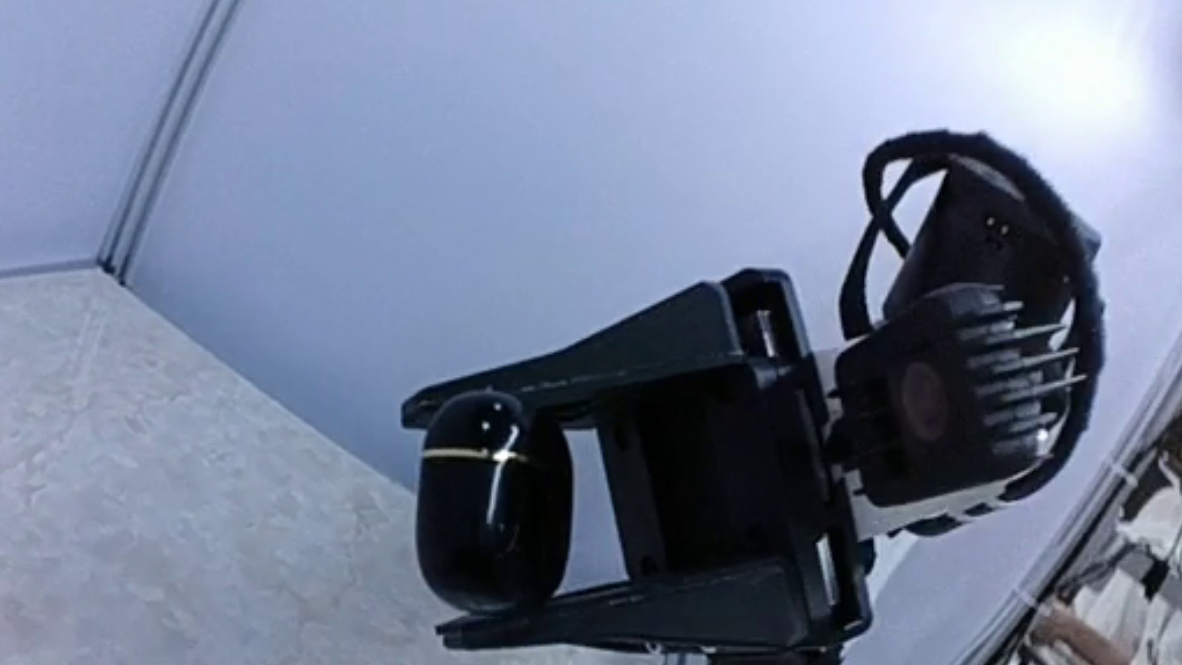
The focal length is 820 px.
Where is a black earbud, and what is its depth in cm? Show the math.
Location: (494, 529)
Edge pixels: (494, 392), (494, 612)
Size in pixels = 612 - 392 = 220 px
Physical size ~ 4.0 cm
Distance from the camera = focal length * physical size / size in pixels = 820 * 4.0 / 220 = 14.9 cm
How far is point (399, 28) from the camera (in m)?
0.760
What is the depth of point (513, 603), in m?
0.149
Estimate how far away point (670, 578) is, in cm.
17.4
